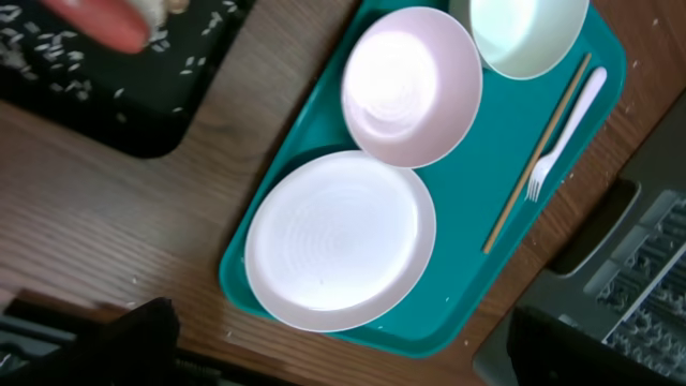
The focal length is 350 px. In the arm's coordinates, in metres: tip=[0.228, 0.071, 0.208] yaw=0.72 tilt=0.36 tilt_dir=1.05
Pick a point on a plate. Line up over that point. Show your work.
Plate: pixel (341, 234)
Spot straight below the gripper: (254, 150)
Offset right in the image ≈ 0.075 m
Offset up in the image ≈ -0.087 m
Image right, in the arm's axes = (cos(yaw), sin(yaw)) = (cos(0.72), sin(0.72)) = (0.752, 0.659)
Image up, in the arm's axes = (-sin(yaw), cos(yaw)) = (-0.659, 0.752)
Move = offset right × image right + offset up × image up = 0.075 × (0.752, 0.659) + (-0.087) × (-0.659, 0.752) = (0.114, -0.016) m
Target = tip + move = (0.228, 0.071) + (0.114, -0.016) = (0.342, 0.055) m
Length of the move = √(0.114² + (-0.016)²) = 0.115 m
Already lined up (within 0.02 m)? 0.115 ≥ 0.02, so no
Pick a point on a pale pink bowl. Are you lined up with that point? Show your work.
Pale pink bowl: pixel (413, 78)
Spot straight below the gripper: (254, 150)
Offset right in the image ≈ 0.135 m
Offset up in the image ≈ 0.057 m
Image right, in the arm's axes = (cos(yaw), sin(yaw)) = (cos(0.72), sin(0.72)) = (0.752, 0.659)
Image up, in the arm's axes = (-sin(yaw), cos(yaw)) = (-0.659, 0.752)
Move = offset right × image right + offset up × image up = 0.135 × (0.752, 0.659) + 0.057 × (-0.659, 0.752) = (0.064, 0.132) m
Target = tip + move = (0.228, 0.071) + (0.064, 0.132) = (0.292, 0.203) m
Length of the move = √(0.064² + 0.132²) = 0.147 m
Lined up (within 0.02 m)? 0.147 ≥ 0.02, so no
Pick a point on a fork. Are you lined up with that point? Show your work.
Fork: pixel (598, 75)
Spot straight below the gripper: (254, 150)
Offset right in the image ≈ 0.364 m
Offset up in the image ≈ 0.061 m
Image right, in the arm's axes = (cos(yaw), sin(yaw)) = (cos(0.72), sin(0.72)) = (0.752, 0.659)
Image up, in the arm's axes = (-sin(yaw), cos(yaw)) = (-0.659, 0.752)
Move = offset right × image right + offset up × image up = 0.364 × (0.752, 0.659) + 0.061 × (-0.659, 0.752) = (0.234, 0.286) m
Target = tip + move = (0.228, 0.071) + (0.234, 0.286) = (0.462, 0.357) m
Length of the move = √(0.234² + 0.286²) = 0.370 m
Lined up (within 0.02 m)? 0.370 ≥ 0.02, so no
